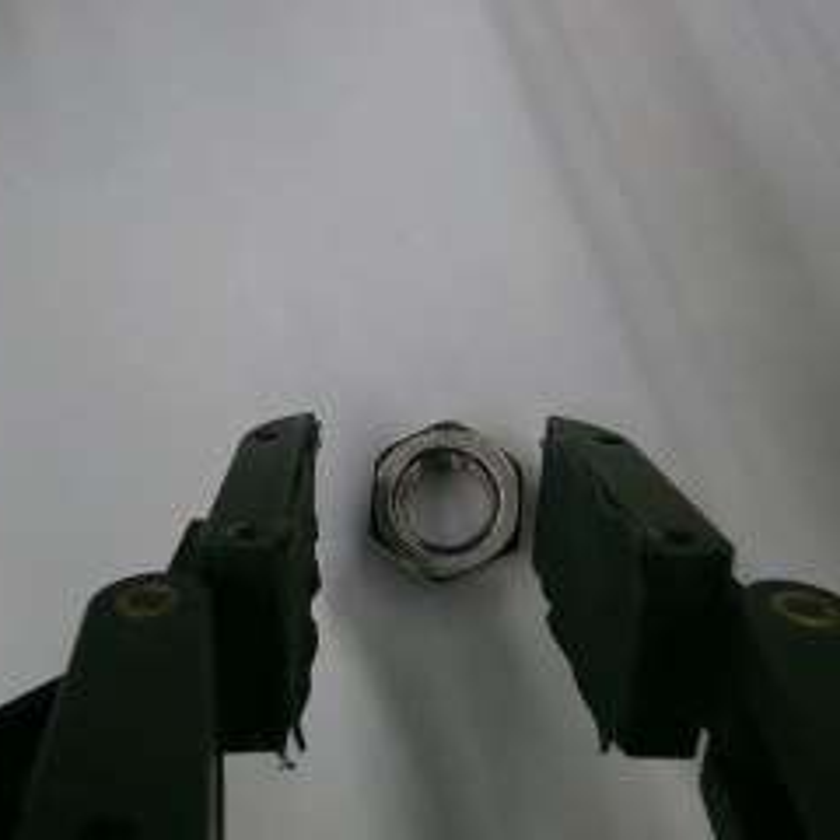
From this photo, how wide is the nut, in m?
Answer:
0.020 m
